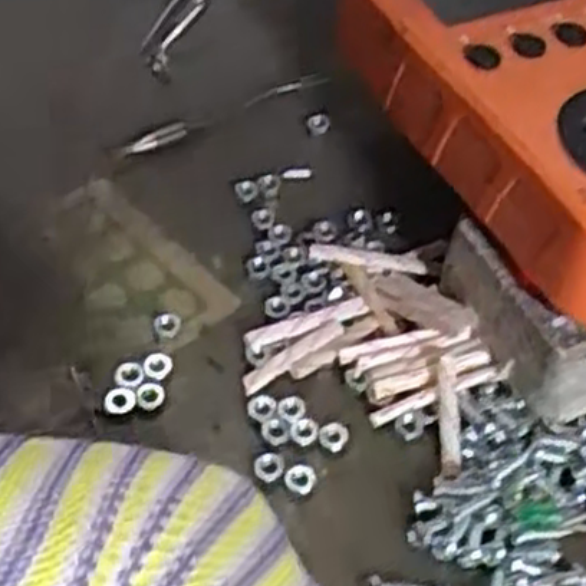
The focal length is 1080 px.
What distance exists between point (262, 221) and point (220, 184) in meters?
0.022

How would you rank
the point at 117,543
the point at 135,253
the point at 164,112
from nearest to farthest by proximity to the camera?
the point at 117,543 < the point at 135,253 < the point at 164,112

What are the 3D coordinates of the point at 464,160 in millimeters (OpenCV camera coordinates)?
(43, -33, 264)

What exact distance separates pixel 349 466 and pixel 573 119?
100mm

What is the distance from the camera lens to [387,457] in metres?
0.268

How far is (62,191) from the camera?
0.309 m

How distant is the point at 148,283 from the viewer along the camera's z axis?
0.296m

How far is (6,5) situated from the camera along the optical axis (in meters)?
0.360

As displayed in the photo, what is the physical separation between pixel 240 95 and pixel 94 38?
53 millimetres

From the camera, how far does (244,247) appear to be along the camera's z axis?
307 mm

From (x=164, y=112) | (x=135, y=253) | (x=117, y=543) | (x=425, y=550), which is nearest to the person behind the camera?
(x=117, y=543)

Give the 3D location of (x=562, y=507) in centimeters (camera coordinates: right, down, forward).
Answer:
(6.4, 5.1, 25.7)

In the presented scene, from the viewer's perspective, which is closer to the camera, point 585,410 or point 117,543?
point 117,543

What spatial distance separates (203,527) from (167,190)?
193 mm

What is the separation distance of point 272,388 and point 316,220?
0.201 ft

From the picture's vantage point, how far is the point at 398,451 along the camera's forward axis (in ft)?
0.883

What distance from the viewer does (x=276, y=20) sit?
369 millimetres

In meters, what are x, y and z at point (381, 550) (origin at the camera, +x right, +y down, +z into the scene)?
(0.020, 0.059, 0.251)

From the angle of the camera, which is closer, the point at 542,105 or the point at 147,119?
the point at 542,105

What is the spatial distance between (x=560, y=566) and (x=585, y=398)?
0.138ft

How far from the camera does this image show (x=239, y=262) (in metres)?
0.303

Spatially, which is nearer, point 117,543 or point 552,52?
point 117,543

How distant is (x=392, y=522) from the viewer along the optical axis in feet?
0.840
